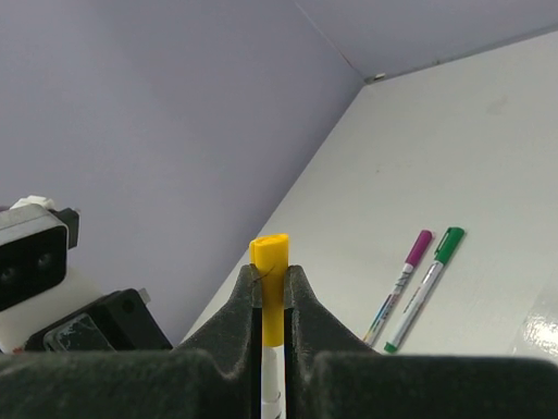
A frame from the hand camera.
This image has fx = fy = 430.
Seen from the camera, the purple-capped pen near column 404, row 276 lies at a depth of 43.2 cm.
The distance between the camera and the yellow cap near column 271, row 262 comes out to 13.7 cm.
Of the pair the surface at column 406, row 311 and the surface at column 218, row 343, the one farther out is the surface at column 406, row 311.
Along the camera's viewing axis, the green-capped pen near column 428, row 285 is 40.0 cm out.
